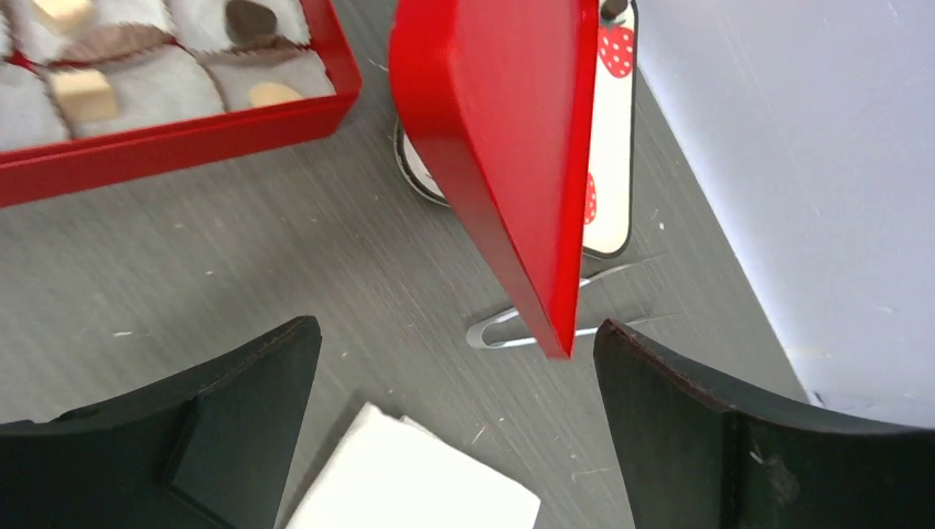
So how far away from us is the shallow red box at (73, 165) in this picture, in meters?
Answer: 0.242
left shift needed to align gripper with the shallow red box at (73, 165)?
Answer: Yep
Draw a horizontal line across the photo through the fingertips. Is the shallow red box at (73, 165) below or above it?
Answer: Above
